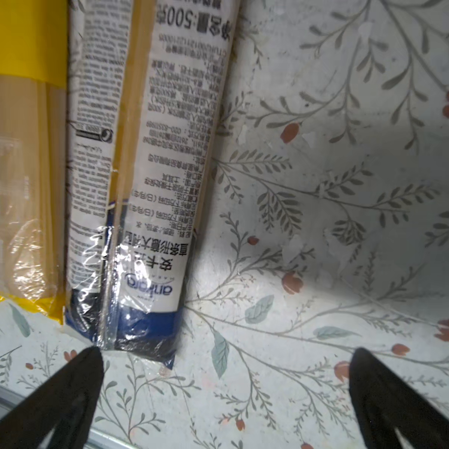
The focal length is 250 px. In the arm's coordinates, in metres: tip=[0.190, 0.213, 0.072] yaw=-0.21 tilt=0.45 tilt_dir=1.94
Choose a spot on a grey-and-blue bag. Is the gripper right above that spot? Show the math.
Grey-and-blue bag: pixel (143, 195)
Where the gripper would land: (255, 298)
Offset right in the picture ≈ -0.057 m
Offset up in the picture ≈ 0.059 m
Picture right, in the arm's axes = (cos(yaw), sin(yaw)) = (cos(-0.21), sin(-0.21)) = (0.978, -0.208)
Picture up, in the arm's axes = (-sin(yaw), cos(yaw)) = (0.208, 0.978)
Move = offset right * picture right + offset up * picture up = -0.057 * (0.978, -0.208) + 0.059 * (0.208, 0.978) = (-0.043, 0.070) m
Goal = tip + move = (0.190, 0.213) + (-0.043, 0.070) = (0.147, 0.283) m
Distance to move = sqrt((-0.043)^2 + 0.070^2) = 0.082 m
Lined up (within 0.02 m)? 0.082 >= 0.02, so no
